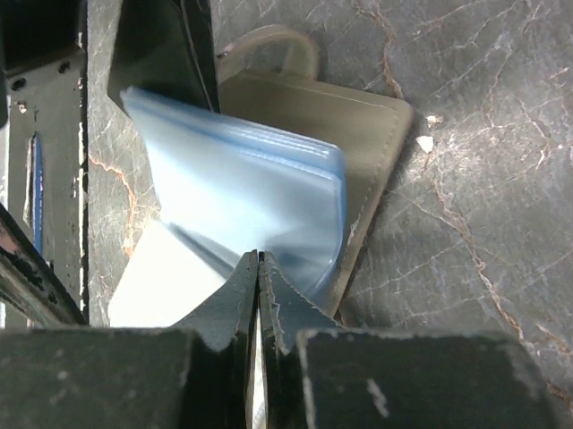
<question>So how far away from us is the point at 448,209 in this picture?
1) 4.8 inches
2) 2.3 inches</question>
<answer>1</answer>
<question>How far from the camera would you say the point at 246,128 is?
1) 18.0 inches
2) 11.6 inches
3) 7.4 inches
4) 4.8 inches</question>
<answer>4</answer>
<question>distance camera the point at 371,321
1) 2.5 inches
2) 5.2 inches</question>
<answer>2</answer>
